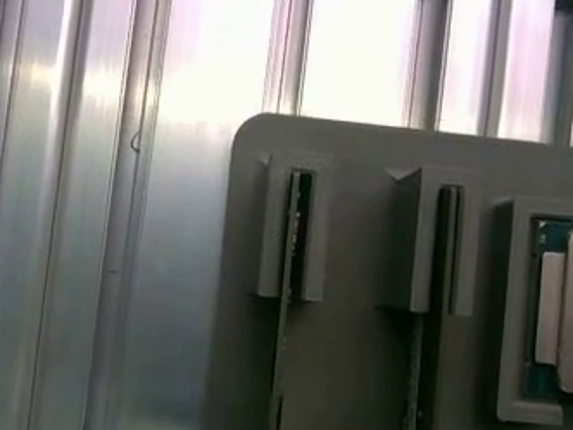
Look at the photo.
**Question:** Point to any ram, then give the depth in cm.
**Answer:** [275, 365], 15.7 centimeters

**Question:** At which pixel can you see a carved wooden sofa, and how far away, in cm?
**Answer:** Not in this picture.

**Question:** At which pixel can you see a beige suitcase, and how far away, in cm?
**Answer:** Not in frame.

